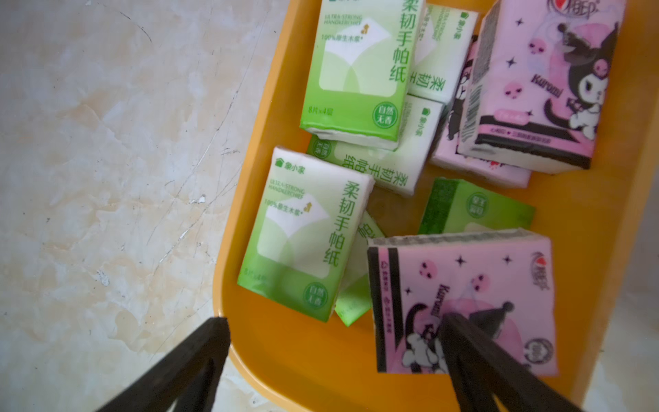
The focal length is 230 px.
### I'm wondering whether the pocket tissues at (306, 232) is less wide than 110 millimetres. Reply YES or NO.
YES

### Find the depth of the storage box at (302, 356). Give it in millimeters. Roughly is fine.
131 millimetres

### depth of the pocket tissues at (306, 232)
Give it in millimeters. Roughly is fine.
120 millimetres

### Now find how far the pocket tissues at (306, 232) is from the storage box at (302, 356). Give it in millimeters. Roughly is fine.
68 millimetres

